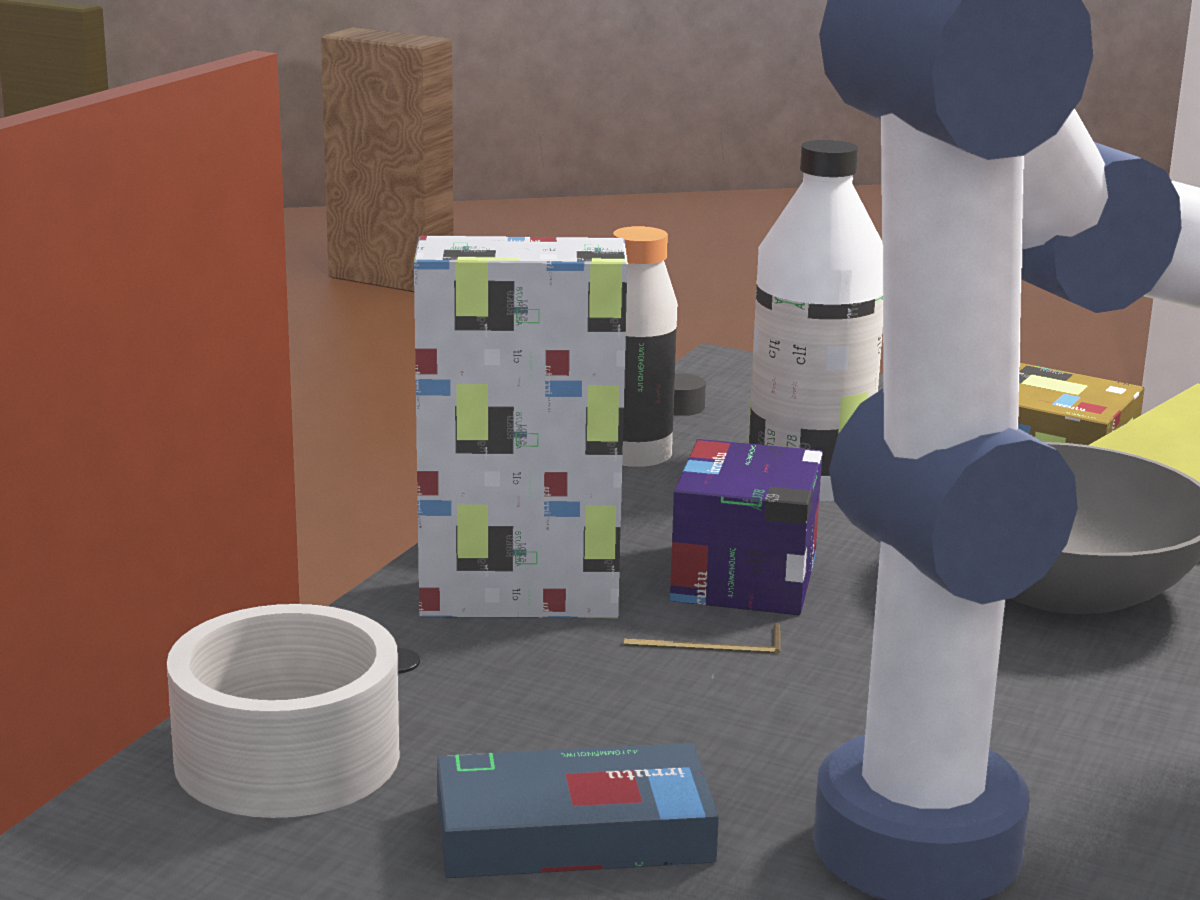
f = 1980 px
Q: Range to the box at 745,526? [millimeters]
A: around 947 mm
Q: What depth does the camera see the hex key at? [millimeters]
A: around 923 mm
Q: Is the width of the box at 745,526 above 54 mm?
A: yes
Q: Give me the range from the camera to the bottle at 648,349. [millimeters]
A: around 1105 mm
